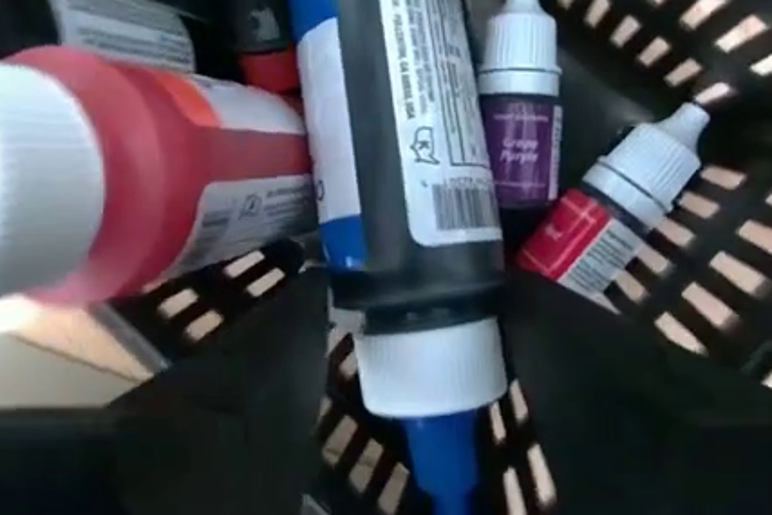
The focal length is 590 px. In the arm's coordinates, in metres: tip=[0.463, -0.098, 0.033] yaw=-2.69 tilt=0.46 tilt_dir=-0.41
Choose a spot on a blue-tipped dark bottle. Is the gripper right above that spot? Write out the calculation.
Blue-tipped dark bottle: at (396, 174)
Going straight down, the gripper lands at: (422, 298)
Offset right in the image ≈ -0.002 m
Offset up in the image ≈ 0.023 m
Image right, in the arm's axes = (cos(yaw), sin(yaw)) = (cos(-2.69), sin(-2.69)) = (-0.900, -0.436)
Image up, in the arm's axes = (-sin(yaw), cos(yaw)) = (0.436, -0.900)
Move = offset right × image right + offset up × image up = -0.002 × (-0.900, -0.436) + 0.023 × (0.436, -0.900) = (0.012, -0.020) m
New position = tip + move = (0.463, -0.098) + (0.012, -0.020) = (0.475, -0.118) m
Length of the move = √(0.012² + (-0.020)²) = 0.023 m
Lined up (within 0.02 m)? 0.023 ≥ 0.02, so no
